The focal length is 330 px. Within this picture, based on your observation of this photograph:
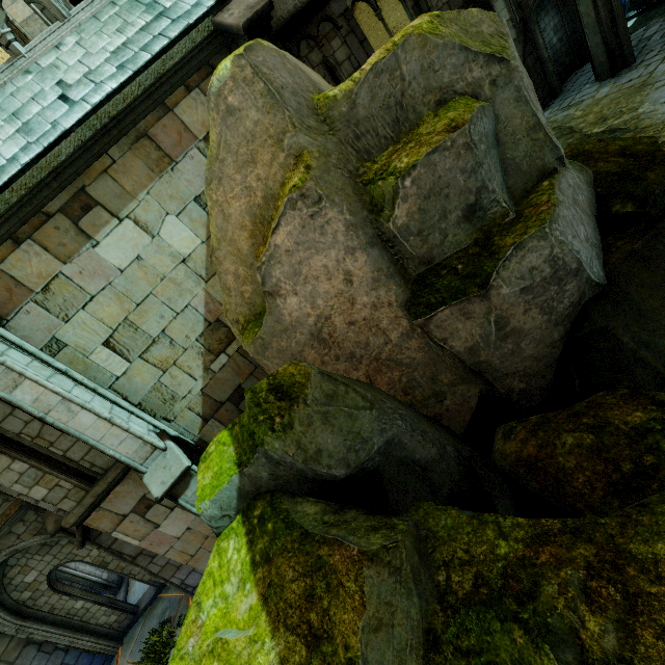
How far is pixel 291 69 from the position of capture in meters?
4.70

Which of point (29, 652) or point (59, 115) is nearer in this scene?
point (59, 115)

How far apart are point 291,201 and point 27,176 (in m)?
4.34

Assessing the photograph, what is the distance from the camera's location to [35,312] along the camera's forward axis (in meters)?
5.68

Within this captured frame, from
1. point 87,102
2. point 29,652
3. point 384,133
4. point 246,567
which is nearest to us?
point 246,567

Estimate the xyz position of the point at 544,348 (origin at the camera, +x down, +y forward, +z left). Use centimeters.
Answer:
(21, 443, -283)

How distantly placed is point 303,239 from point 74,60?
5428 millimetres

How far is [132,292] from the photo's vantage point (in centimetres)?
624

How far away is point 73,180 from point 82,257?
1.24m

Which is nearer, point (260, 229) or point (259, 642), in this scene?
point (259, 642)

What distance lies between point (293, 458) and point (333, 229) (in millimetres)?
2754

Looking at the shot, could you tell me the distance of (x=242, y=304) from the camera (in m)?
5.26

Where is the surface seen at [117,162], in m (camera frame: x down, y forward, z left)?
(-2.96, 5.80, 3.74)

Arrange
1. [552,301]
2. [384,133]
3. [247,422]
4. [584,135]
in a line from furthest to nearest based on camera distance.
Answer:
[584,135] > [384,133] > [552,301] > [247,422]

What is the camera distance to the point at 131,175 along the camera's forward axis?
5914 millimetres

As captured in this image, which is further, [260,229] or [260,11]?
[260,11]

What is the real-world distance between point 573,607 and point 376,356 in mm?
3270

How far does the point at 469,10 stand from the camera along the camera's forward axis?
4676 mm

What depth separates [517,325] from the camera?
414 cm

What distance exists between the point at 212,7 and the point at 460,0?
7.94 meters

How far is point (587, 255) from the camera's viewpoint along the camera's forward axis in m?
4.11

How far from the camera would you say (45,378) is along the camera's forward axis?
532 centimetres

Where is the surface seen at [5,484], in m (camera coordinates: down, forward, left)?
(2.73, 5.96, 5.85)
